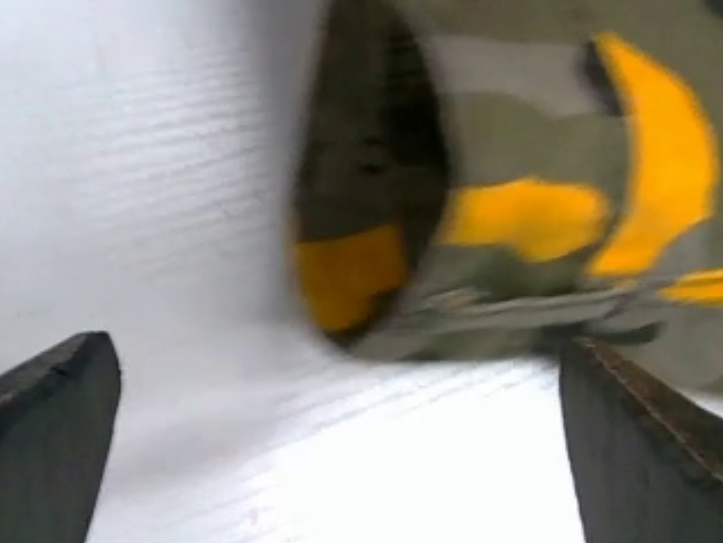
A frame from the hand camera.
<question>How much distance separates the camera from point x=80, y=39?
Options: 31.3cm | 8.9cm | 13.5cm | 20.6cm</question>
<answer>20.6cm</answer>
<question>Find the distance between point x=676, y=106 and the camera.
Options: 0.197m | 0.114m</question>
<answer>0.197m</answer>
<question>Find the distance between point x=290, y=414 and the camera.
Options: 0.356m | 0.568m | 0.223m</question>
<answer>0.223m</answer>
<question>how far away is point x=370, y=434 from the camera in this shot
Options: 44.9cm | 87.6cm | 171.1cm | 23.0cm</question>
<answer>23.0cm</answer>
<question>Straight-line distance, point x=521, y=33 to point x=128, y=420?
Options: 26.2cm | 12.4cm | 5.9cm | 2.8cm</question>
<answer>12.4cm</answer>
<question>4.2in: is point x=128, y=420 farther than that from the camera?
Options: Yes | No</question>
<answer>Yes</answer>
